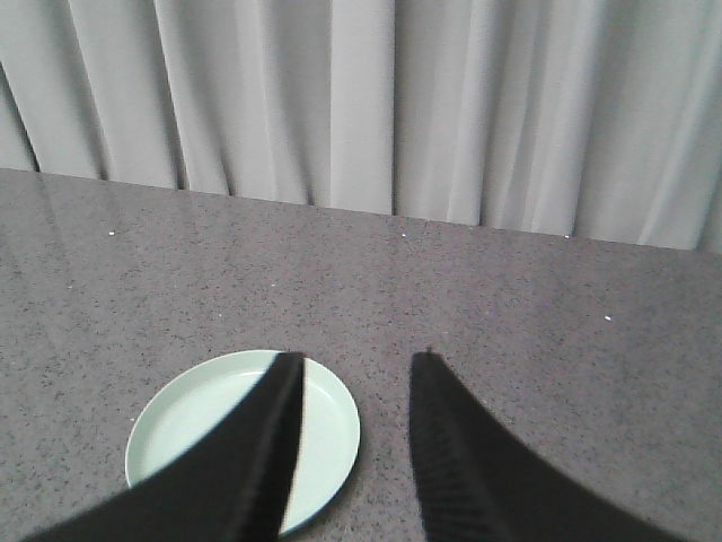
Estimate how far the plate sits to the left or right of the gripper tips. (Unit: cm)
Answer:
left 14.5 cm
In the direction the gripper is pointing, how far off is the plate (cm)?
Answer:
29.4 cm
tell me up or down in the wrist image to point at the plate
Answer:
down
